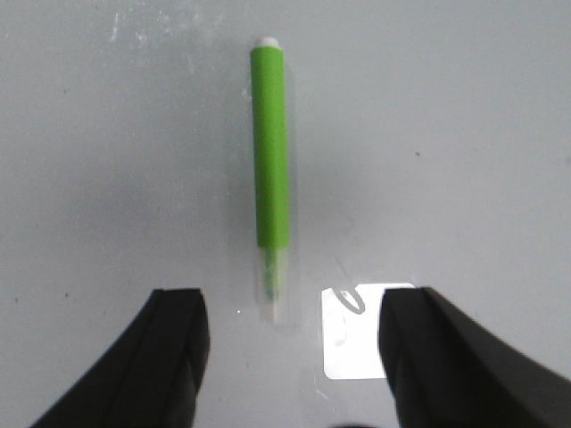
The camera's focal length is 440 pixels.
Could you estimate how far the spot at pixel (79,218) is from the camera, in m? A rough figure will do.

Close to 0.23 m.

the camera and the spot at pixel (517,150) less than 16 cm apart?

no

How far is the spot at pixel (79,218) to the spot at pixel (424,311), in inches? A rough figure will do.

7 in or so.

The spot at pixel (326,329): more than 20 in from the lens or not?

no

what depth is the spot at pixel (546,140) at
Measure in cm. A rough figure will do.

Somewhere near 23 cm.

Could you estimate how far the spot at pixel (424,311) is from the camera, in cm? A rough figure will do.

Looks like 10 cm.

